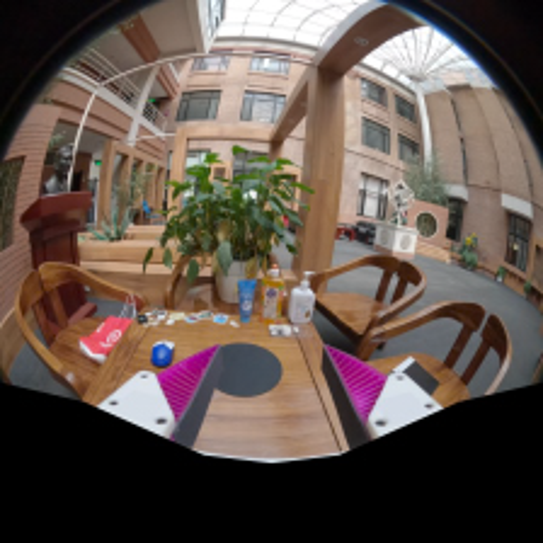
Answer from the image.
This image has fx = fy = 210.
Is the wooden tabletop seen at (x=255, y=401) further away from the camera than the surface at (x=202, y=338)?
no
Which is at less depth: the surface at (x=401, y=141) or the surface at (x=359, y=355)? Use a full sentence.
Of the surface at (x=401, y=141) and the surface at (x=359, y=355), the camera is closer to the surface at (x=359, y=355).
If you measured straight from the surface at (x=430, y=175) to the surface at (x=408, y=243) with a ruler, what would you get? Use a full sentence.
Going straight from the surface at (x=430, y=175) to the surface at (x=408, y=243) covers 4.35 meters.
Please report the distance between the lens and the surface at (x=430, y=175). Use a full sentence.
The range from the camera to the surface at (x=430, y=175) is 6.19 meters.
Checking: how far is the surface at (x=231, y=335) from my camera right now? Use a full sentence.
The surface at (x=231, y=335) appears at a camera distance of 0.67 meters.
